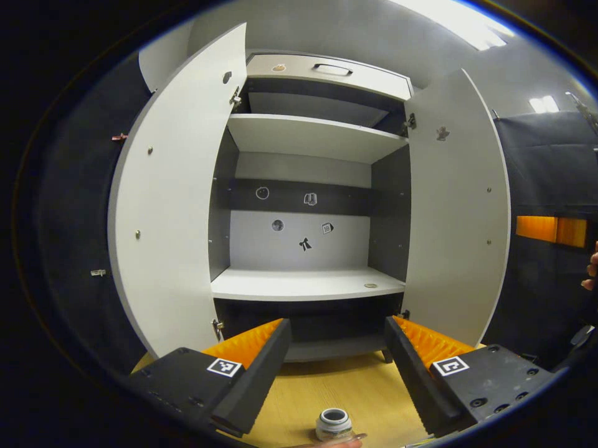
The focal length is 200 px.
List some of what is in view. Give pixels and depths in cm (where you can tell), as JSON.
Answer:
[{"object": "white bottle", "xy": [334, 425]}, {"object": "wooden table", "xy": [344, 389]}, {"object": "cabinet", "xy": [308, 284], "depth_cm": 49.8}]

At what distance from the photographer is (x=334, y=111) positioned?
597mm

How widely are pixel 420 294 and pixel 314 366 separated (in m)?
0.431

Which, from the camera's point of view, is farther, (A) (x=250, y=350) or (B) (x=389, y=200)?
(B) (x=389, y=200)

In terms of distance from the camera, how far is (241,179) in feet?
2.158

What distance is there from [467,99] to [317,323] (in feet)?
2.700

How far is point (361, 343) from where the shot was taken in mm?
451

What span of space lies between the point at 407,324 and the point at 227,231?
0.595 metres

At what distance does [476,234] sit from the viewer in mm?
241

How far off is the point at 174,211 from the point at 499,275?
0.501m

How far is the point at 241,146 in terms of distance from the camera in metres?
0.611

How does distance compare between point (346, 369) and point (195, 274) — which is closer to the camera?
point (195, 274)

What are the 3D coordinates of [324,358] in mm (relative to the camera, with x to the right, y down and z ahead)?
(46, 397, 406)

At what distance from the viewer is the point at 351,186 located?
2.313 feet

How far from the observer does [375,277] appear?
20.94 inches

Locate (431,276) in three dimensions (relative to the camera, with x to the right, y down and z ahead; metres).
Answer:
(0.282, 0.132, 0.346)

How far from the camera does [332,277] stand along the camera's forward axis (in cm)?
56.0

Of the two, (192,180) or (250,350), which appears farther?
(192,180)
